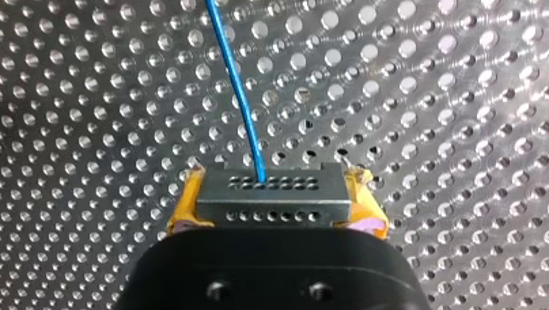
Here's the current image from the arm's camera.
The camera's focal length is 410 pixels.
Prompt: Give the depth of the surface at [101, 31] relative to the camera.
Response: 10.3 in

Prompt: Find the distance between the surface at [248, 200] and the camera.
Response: 4.3 in

Prompt: Relative to the surface at [7, 22], how far back does the surface at [41, 219] sit?
Response: 2.3 in

Prompt: Is the grey connector at [271, 192] farther from the camera than the surface at [523, 29]? (yes/no)
Response: No

Prompt: What's the straight distance from the grey connector at [271, 192] over to the surface at [268, 63]?
Response: 5.7 in

Prompt: If I'm looking through this camera, how far away is the surface at [336, 239]?
Response: 3.3 in

Prompt: Does the surface at [268, 63] fall at a range of less than 5.9 in from the camera? (yes/no)
Response: No

